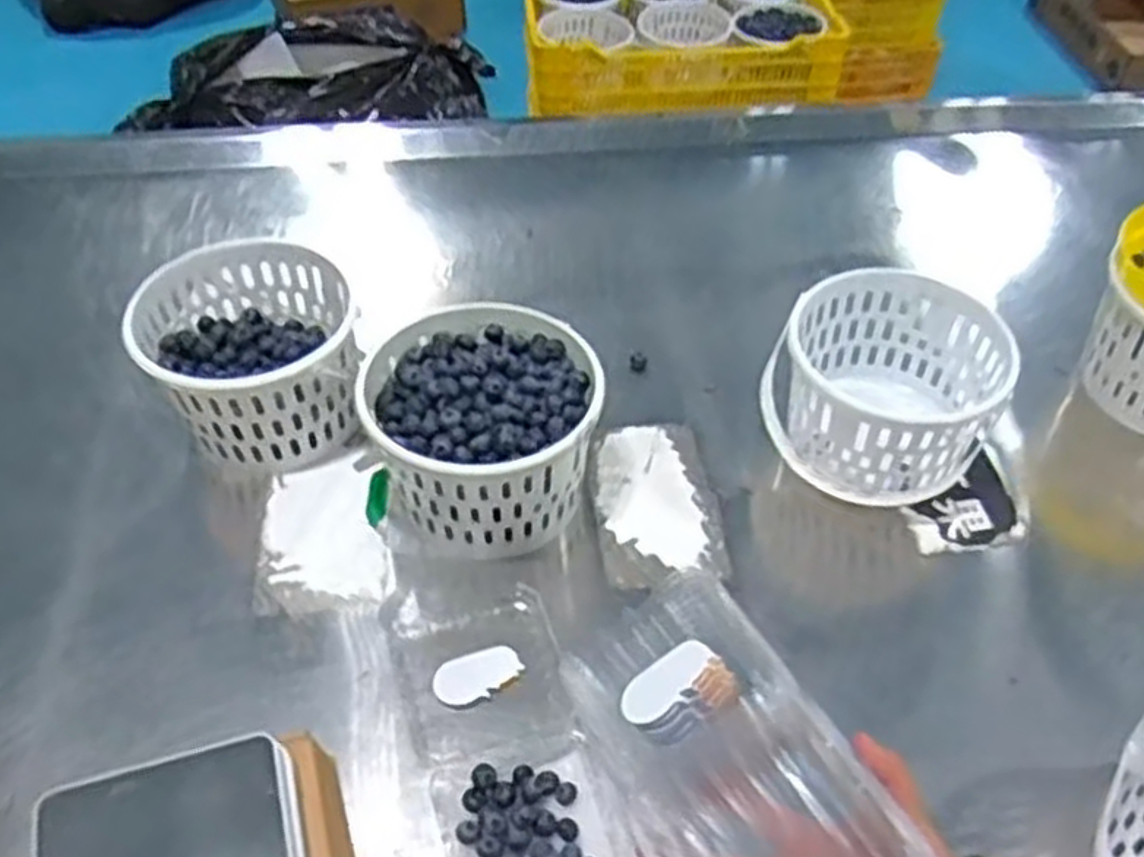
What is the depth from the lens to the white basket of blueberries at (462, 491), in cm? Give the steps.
Edge pixels: (479, 302), (479, 560)
Actual span across the line of sight ≈ 20.1 cm
Span in the image = 560 - 302 = 258 px
Focal length ≈ 1020 px
Depth = focal length · actual span / span in the image = 1020 · 20.1 / 258 = 79.5 cm
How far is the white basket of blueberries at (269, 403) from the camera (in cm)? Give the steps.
Edge pixels: (127, 354), (362, 354)
Actual span across the line of sight ≈ 19.5 cm
Span in the image = 362 - 127 = 235 px
Depth = focal length · actual span / span in the image = 1020 · 19.5 / 235 = 84.6 cm
